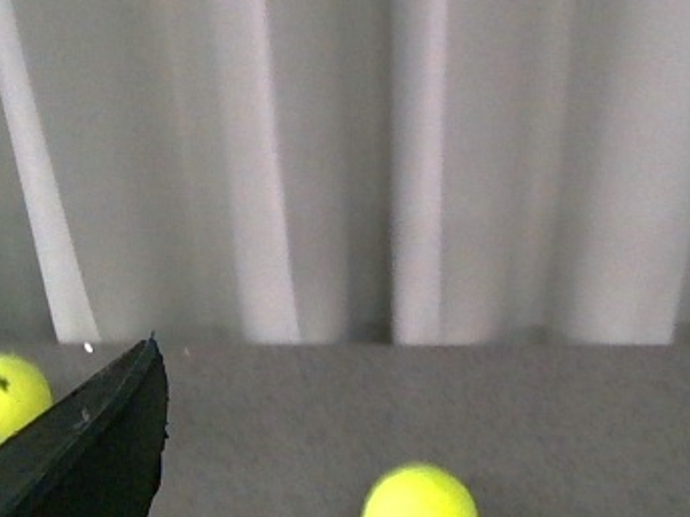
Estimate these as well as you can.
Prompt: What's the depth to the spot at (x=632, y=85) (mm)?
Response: 555 mm

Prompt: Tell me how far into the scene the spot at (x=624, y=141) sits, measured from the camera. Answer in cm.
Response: 58.0 cm

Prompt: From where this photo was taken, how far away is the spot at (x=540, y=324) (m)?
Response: 0.704 m

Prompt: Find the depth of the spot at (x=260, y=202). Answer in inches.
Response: 24.2 in

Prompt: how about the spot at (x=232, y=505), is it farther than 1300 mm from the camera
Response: no

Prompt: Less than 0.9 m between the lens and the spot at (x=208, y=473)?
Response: yes

